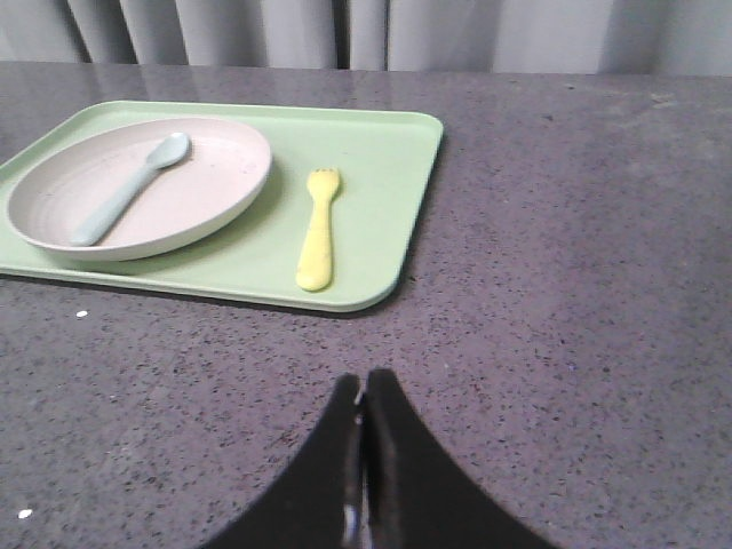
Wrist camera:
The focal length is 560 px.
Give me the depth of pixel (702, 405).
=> About 10.9 inches.
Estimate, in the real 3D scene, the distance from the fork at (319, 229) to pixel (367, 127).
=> About 6.8 inches.
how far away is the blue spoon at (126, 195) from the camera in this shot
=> About 17.4 inches.
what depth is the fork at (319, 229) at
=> About 15.9 inches.
